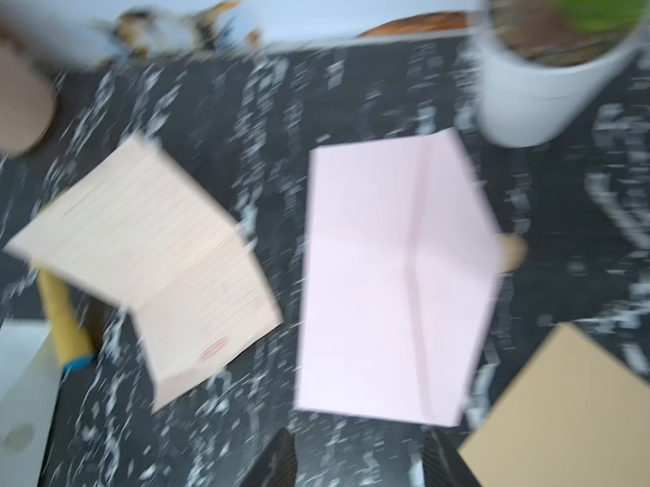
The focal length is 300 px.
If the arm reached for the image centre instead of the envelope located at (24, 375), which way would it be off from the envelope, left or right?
right
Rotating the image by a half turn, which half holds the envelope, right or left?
right
